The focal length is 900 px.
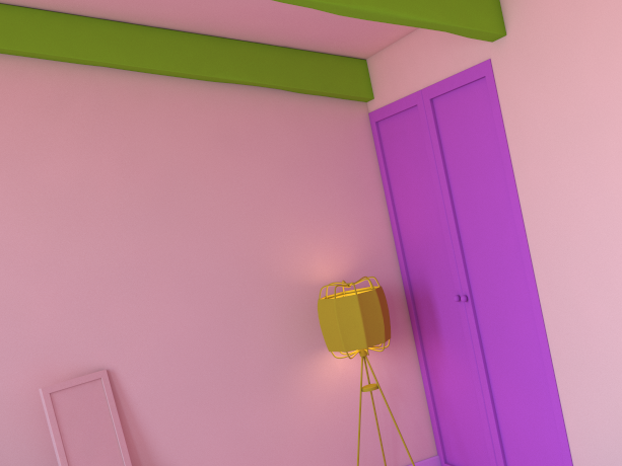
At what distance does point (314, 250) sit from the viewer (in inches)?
241

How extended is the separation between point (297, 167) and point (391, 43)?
3.46 feet

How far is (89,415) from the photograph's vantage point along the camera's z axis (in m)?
5.49

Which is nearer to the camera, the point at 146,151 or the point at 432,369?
the point at 146,151

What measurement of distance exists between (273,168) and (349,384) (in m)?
1.55

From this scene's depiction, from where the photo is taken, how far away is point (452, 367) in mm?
5920

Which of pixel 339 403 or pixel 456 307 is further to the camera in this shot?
pixel 339 403

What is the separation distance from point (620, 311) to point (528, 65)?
1.30 m

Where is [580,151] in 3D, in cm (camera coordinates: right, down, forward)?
(128, -39, 417)

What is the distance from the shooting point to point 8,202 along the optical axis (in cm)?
551

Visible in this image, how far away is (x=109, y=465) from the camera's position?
5485 millimetres

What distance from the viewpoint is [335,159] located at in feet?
20.4

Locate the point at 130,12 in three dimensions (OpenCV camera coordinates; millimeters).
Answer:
(-1075, -1321, 5455)

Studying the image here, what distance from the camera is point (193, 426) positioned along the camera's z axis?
5.80 meters

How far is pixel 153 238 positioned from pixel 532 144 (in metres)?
2.51

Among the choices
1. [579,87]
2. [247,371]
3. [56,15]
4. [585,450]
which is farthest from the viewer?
[247,371]

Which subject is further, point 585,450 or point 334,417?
point 334,417

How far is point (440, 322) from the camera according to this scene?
234 inches

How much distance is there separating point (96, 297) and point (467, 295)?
2266 millimetres

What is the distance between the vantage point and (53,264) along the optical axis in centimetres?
558

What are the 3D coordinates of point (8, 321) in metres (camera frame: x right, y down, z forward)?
(-1.77, 0.52, 5.48)

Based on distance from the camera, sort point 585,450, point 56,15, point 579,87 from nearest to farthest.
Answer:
point 579,87 < point 585,450 < point 56,15

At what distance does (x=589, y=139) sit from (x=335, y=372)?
8.87 ft
